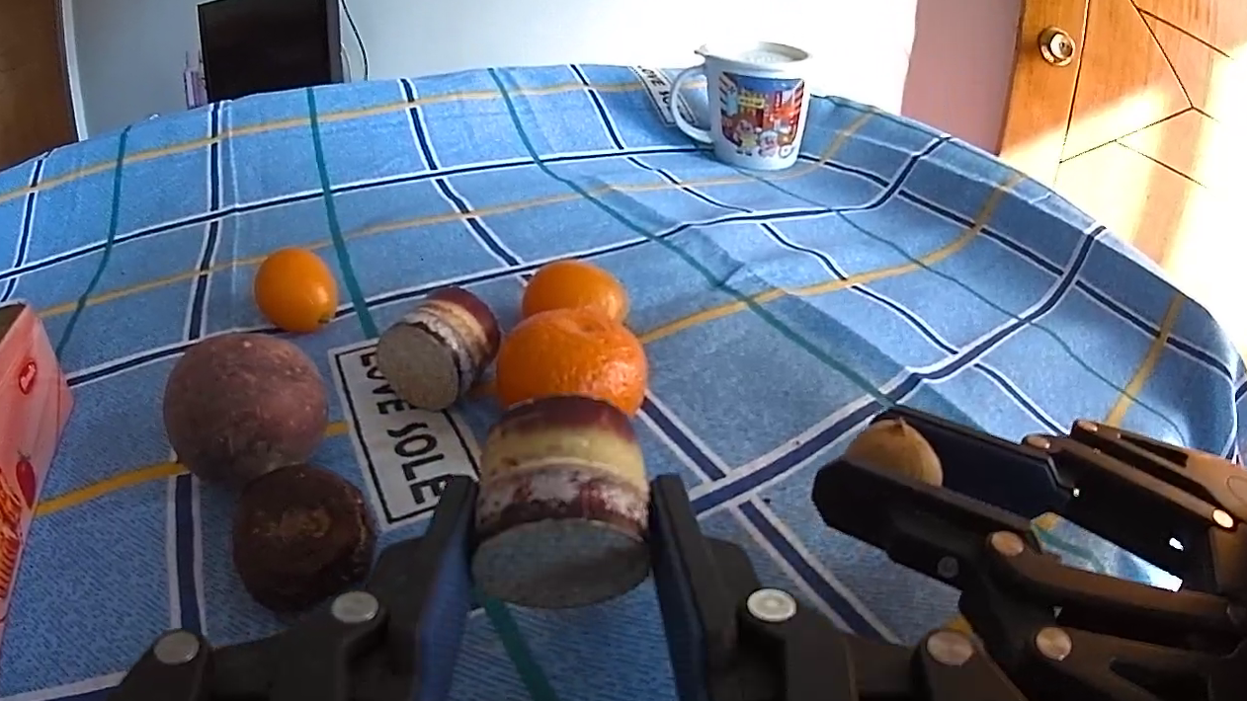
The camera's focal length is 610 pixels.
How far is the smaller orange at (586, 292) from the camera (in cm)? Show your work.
Physical span ≈ 3.8 cm
Opposite edges: (524, 289), (626, 294)
Span in pixels = √((626 − 524)² + (294 − 289)²) = 102 px
Distance from the camera = focal length × physical span ÷ span in pixels = 610 × 3.8 ÷ 102 = 22.7 cm
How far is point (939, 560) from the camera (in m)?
0.10
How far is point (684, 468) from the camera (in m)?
0.18
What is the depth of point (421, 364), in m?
0.19
